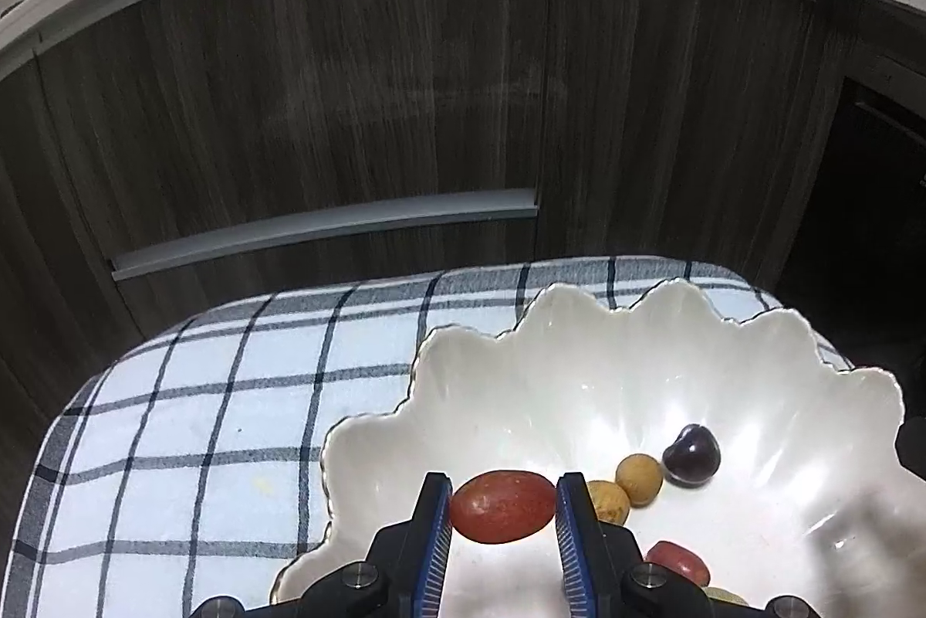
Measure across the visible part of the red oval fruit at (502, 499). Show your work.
Physical size ≈ 1.9 cm
Opposite edges: (502, 470), (502, 544)
Size in pixels = 544 − 470 = 74 px
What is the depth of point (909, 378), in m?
0.429
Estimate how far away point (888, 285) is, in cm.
44.3
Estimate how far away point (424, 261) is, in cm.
58.5
